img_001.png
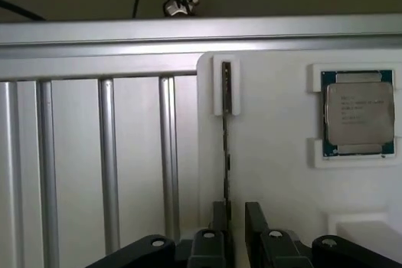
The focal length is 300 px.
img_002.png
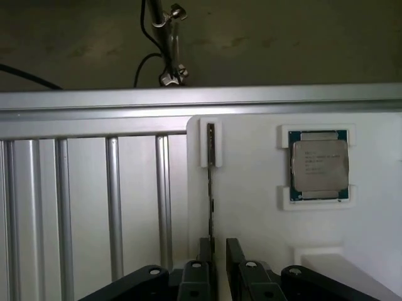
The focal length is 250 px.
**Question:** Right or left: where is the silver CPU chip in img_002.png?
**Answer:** right

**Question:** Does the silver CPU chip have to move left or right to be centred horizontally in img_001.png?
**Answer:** left

